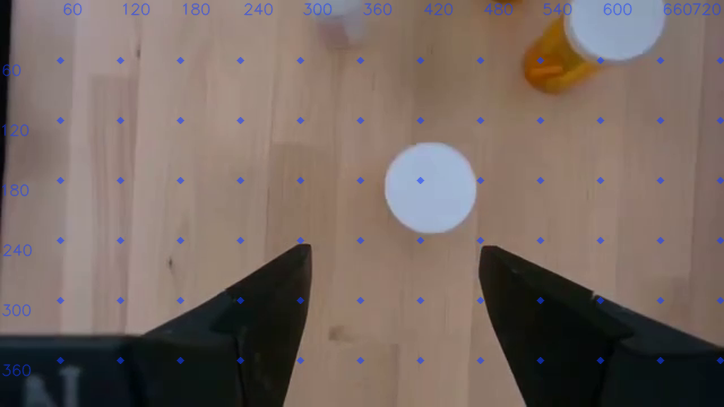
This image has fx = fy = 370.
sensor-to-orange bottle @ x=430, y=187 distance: 18 centimeters
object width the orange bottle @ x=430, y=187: 4 centimeters
